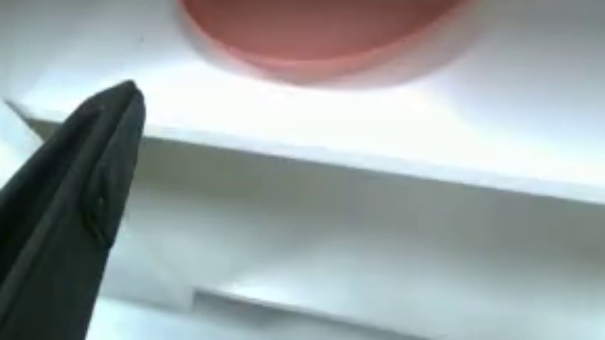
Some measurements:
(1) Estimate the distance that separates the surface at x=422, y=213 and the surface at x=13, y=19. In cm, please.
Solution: Approx. 34.4 cm.
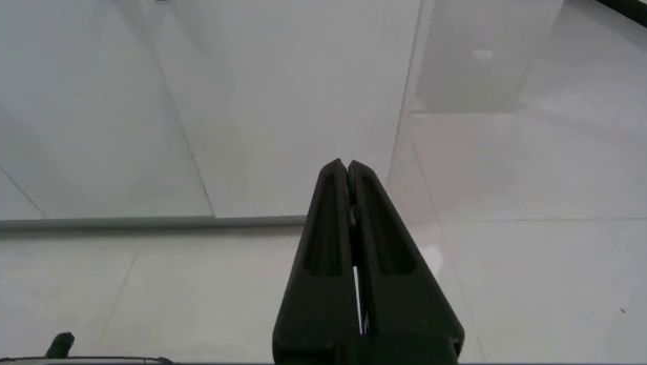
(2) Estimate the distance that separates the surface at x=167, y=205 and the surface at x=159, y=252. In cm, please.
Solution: Approx. 15.0 cm.
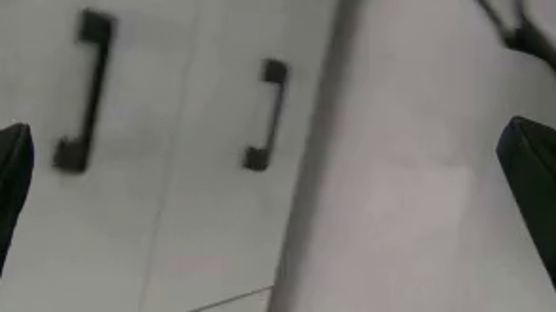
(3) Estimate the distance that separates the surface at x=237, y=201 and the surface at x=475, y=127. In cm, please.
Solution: Approx. 30.5 cm.
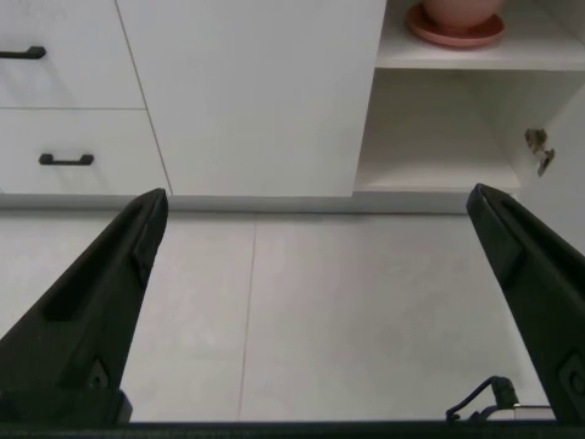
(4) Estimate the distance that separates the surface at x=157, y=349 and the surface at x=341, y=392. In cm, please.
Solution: Approx. 33.8 cm.
